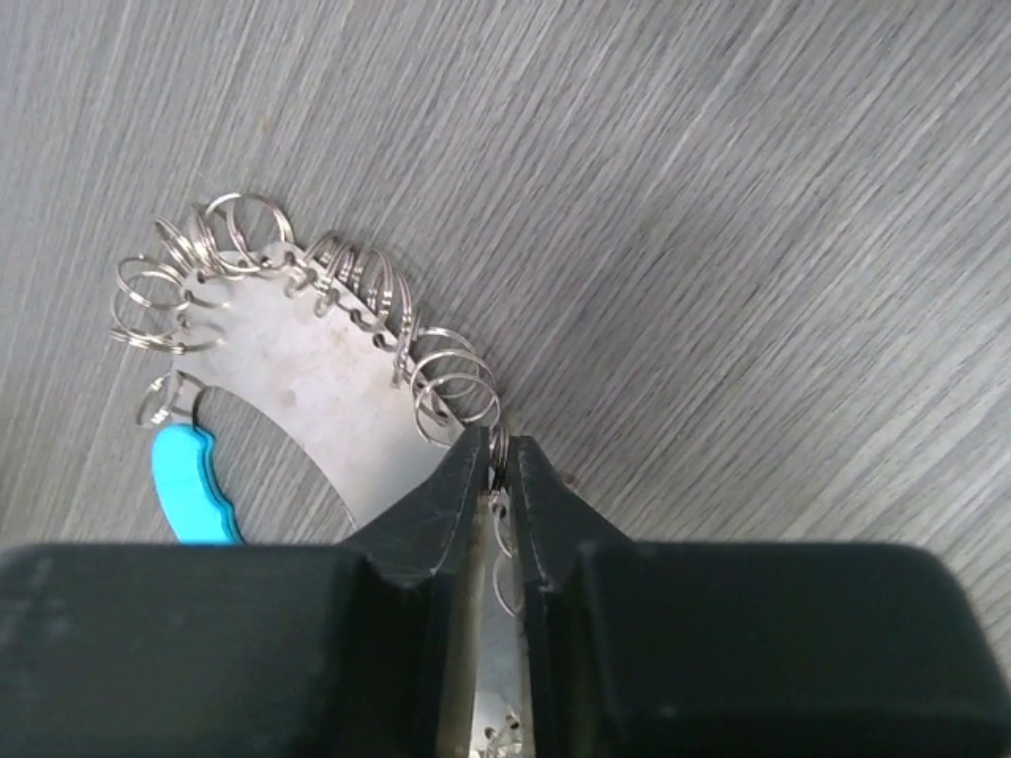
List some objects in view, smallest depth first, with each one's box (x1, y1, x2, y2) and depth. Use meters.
curved metal plate: [174, 275, 444, 529]; 0.182 m
blue plastic key cover: [152, 423, 243, 545]; 0.207 m

